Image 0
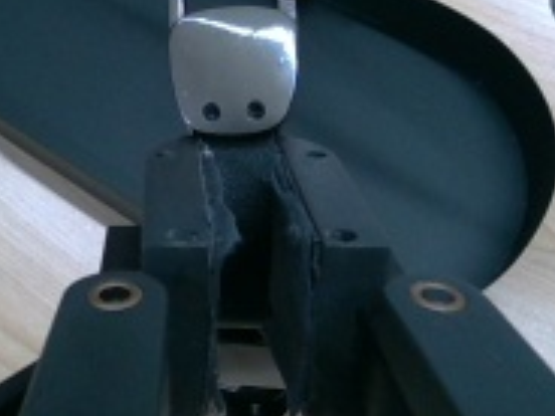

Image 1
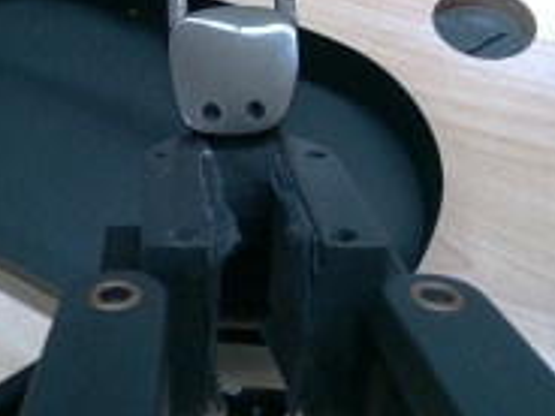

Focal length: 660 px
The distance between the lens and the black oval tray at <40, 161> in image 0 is 285 millimeters.
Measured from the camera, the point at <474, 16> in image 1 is 356 millimeters away.
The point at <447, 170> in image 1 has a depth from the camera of 300 millimeters.
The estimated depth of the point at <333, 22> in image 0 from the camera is 325 millimeters.
